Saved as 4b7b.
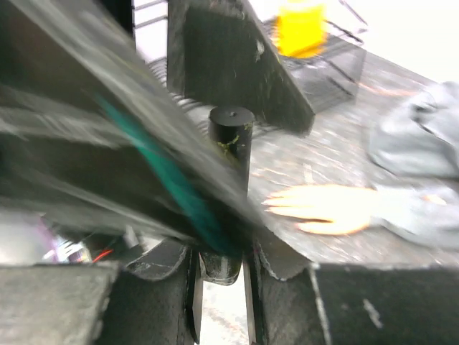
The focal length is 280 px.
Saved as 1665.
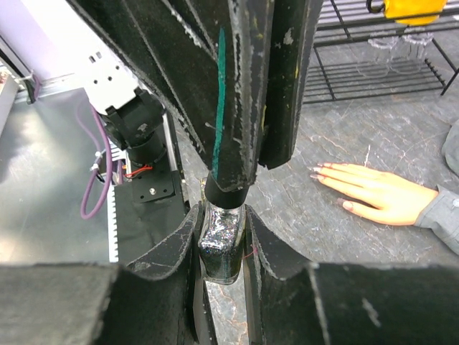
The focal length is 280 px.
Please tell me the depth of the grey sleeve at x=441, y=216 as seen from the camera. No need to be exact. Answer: Estimated at 375 mm.
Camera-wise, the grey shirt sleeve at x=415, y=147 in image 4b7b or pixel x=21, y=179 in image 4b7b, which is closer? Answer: Pretty sure it's pixel x=21, y=179 in image 4b7b.
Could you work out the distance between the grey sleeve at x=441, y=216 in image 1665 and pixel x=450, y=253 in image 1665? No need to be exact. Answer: Estimated: 60 mm.
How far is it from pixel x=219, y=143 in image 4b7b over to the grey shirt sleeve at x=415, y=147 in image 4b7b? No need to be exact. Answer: Estimated: 478 mm.
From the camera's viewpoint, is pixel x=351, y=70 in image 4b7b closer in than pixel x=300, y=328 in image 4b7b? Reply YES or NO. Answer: NO
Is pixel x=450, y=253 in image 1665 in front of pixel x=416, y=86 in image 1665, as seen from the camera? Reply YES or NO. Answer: YES
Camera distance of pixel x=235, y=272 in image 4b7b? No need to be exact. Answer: 109 mm.
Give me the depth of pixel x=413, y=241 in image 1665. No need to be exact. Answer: 401 mm from the camera.
